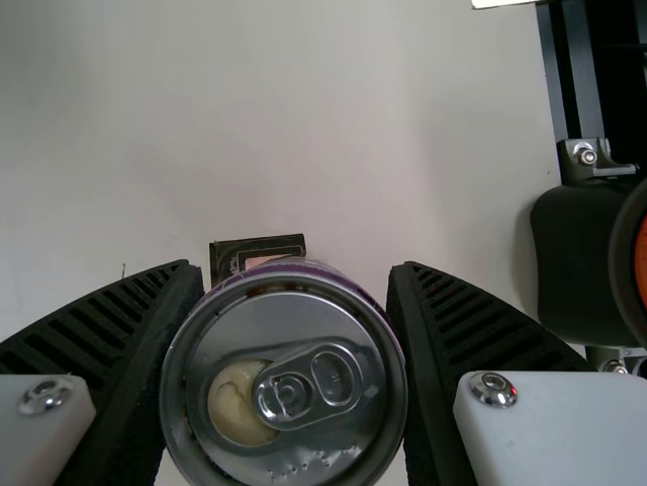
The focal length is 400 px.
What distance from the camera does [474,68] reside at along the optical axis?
0.25m

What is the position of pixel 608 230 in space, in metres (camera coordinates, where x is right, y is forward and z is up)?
(0.132, 0.182, 0.003)

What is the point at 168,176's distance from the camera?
0.24 m

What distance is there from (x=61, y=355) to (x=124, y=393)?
18 mm

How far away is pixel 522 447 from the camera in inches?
2.30

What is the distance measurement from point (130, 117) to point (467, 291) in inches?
9.13

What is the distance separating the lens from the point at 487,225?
24.2cm

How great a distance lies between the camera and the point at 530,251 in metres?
0.24

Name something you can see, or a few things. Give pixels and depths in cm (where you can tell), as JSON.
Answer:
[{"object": "scanner window", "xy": [257, 252]}, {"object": "purple can", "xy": [287, 389], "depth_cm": 8.9}]

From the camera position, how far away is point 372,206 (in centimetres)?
24.3

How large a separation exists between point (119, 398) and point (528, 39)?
0.29 meters

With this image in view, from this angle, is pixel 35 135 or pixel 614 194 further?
pixel 35 135

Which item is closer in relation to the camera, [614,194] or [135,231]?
[614,194]

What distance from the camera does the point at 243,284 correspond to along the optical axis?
9.5 cm

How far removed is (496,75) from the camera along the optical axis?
24.6cm

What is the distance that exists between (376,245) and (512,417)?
0.594 ft

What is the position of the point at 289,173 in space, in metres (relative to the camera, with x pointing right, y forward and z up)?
(-0.021, 0.244, 0.039)
